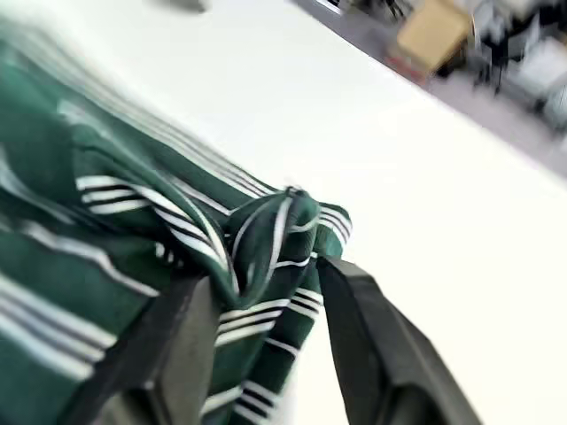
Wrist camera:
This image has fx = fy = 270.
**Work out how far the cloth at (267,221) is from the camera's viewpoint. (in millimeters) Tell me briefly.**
Measured from the camera, the cloth at (267,221) is 89 millimeters away.

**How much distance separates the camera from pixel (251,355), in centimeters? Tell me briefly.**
The distance between the lens and pixel (251,355) is 9.5 centimeters.

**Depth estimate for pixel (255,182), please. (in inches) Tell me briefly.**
The z-distance from the camera to pixel (255,182) is 6.2 inches.

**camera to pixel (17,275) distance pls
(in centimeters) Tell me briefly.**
Measured from the camera, pixel (17,275) is 9.8 centimeters away.

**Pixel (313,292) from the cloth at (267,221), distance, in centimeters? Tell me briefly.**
A string stretched from pixel (313,292) to the cloth at (267,221) would measure 3.7 centimeters.

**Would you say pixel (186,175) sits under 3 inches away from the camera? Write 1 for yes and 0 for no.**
0

